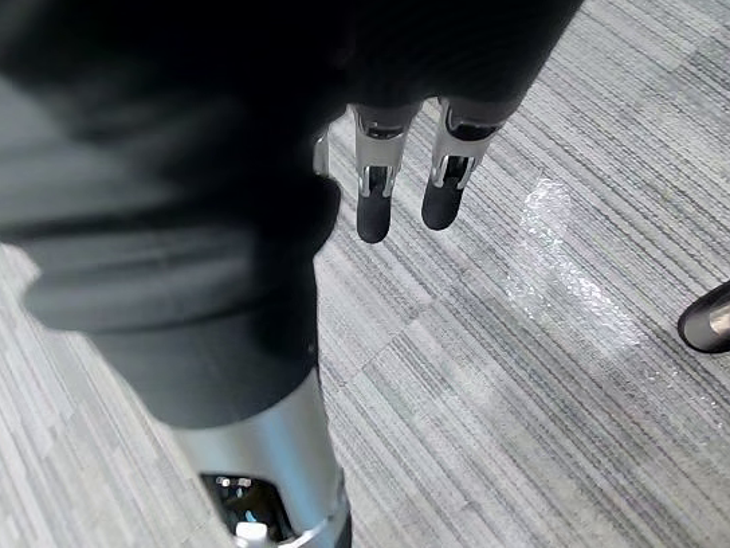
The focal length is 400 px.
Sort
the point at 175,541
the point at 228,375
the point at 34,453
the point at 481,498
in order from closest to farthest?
the point at 228,375
the point at 481,498
the point at 175,541
the point at 34,453

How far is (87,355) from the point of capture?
91.3 cm

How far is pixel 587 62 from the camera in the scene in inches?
22.81

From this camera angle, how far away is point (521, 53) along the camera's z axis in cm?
6.5

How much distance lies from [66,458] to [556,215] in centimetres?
121.3

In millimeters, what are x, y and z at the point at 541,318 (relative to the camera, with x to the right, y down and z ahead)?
(236, 61, 554)

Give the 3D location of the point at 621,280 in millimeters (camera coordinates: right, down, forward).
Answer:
(322, 9, 528)

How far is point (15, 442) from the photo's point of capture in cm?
109.6

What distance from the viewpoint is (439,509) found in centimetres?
54.4

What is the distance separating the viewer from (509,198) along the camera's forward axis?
1.935 ft

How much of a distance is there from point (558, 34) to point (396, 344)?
563 millimetres

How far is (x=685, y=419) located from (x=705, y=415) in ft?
0.065

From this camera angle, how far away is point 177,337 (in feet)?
0.179

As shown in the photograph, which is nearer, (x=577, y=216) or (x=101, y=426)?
(x=577, y=216)

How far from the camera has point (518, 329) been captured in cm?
56.3

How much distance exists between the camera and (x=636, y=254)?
1.721 feet

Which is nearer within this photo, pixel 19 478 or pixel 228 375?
pixel 228 375

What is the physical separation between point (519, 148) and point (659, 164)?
16.6 cm

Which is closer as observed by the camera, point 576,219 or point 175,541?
point 576,219

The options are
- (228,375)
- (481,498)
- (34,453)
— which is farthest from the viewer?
(34,453)

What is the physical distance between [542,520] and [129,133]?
2.058 feet

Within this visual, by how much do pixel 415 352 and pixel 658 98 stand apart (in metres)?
0.449

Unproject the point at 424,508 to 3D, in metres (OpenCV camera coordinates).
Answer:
(0.083, 0.326, 0.550)
